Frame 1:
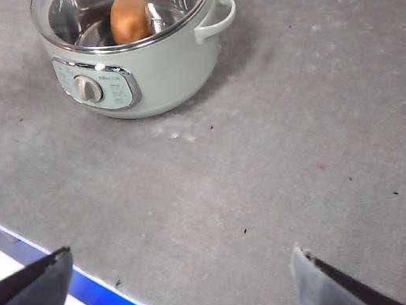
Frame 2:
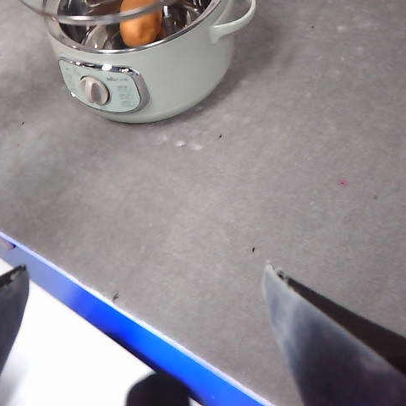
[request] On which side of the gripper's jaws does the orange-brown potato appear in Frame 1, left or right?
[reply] left
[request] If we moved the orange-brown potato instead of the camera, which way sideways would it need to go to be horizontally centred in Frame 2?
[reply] right
